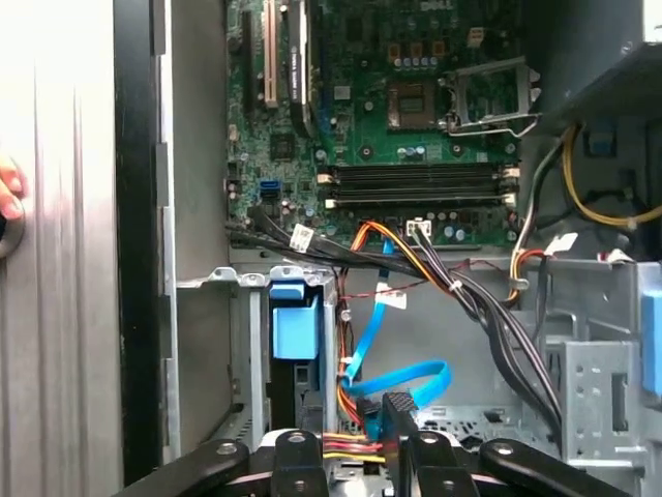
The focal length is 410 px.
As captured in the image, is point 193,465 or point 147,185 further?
point 147,185

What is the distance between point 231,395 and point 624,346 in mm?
293

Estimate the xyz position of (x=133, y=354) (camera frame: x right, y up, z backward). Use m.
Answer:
(-0.095, -0.050, -0.200)

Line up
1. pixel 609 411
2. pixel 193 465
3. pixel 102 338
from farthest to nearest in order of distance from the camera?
pixel 102 338
pixel 609 411
pixel 193 465

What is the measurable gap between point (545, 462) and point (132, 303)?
0.181 m

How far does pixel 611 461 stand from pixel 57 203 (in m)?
0.466

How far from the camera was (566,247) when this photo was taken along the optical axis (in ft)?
0.845

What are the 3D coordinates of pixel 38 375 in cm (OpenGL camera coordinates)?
(-28.1, -11.8, -39.3)

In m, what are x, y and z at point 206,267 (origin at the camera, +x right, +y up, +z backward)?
(-0.091, -0.011, -0.307)

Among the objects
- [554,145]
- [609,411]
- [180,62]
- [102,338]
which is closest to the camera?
[609,411]

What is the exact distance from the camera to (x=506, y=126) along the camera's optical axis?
321 millimetres

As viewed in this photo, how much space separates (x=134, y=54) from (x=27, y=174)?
27.7 cm

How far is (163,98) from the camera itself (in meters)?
0.204

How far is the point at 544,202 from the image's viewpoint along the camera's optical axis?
33.9 cm

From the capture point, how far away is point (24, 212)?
0.393 meters

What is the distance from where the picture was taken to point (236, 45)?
0.354m

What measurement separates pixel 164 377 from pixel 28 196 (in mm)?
304

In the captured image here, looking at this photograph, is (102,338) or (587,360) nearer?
(587,360)

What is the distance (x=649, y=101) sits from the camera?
0.879ft

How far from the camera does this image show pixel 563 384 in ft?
0.652

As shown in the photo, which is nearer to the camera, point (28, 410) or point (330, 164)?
point (330, 164)

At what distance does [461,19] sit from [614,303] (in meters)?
0.256

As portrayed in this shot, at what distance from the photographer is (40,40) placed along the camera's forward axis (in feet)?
1.283
